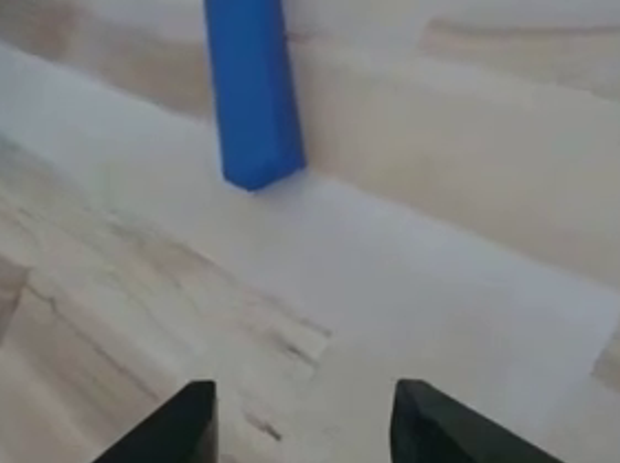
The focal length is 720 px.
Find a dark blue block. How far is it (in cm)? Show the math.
Pixel: (252, 73)
Edges: (212, 82), (289, 73)
Span in the image = sqrt((289 - 212)^2 + (82 - 73)^2) = 78 px
Actual span ≈ 2.8 cm
Distance from the camera = focal length * actual span / span in the image = 720 * 2.8 / 78 = 25.8 cm
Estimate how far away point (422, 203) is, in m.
0.207
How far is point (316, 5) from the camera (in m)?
0.245
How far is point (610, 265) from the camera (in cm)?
17.1
